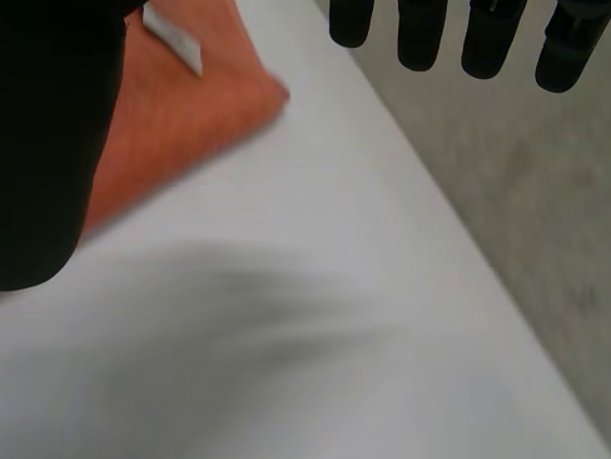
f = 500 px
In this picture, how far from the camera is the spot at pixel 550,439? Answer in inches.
16.5 in
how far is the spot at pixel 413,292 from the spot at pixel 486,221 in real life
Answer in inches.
10.6 in
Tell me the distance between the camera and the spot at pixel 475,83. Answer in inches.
25.6 in
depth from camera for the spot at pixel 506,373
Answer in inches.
17.4 in
